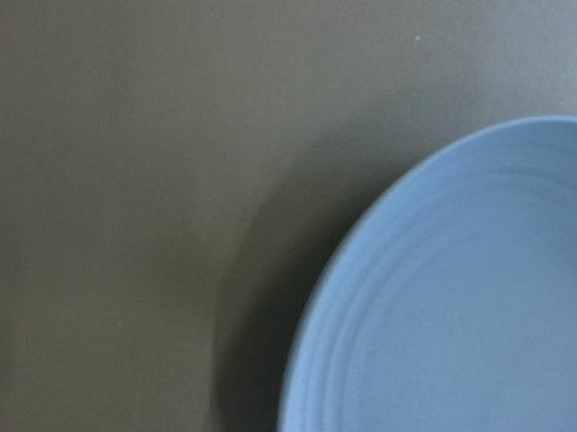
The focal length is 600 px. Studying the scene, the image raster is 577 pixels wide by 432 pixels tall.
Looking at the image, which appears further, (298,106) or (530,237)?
(530,237)

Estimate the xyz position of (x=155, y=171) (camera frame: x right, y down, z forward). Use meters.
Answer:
(-0.045, -0.015, 0.197)

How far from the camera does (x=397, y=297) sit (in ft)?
0.763

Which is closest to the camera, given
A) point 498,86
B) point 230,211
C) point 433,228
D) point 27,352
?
point 27,352

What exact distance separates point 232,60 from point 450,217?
0.340ft

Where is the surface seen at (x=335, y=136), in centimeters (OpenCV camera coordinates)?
(1.8, -3.0, 22.4)

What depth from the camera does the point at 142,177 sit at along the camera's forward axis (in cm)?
19.6

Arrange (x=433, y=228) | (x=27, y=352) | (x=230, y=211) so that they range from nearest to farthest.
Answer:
1. (x=27, y=352)
2. (x=230, y=211)
3. (x=433, y=228)

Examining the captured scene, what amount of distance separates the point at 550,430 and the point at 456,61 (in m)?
0.166

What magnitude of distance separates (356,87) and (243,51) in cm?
4.6

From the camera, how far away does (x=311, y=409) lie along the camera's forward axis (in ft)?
0.701

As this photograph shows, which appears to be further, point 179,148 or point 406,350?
point 406,350

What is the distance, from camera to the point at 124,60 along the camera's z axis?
19.1 cm

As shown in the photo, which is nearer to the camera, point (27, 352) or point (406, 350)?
point (27, 352)

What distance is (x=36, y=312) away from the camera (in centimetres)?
18.5

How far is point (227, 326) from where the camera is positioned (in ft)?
0.694

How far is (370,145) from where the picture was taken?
0.230m

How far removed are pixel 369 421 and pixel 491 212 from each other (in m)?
0.096

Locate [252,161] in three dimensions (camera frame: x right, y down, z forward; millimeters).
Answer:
(-13, -19, 211)

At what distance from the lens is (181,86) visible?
0.652 feet

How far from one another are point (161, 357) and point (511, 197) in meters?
0.151

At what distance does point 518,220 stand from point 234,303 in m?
0.125

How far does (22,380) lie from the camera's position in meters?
0.185
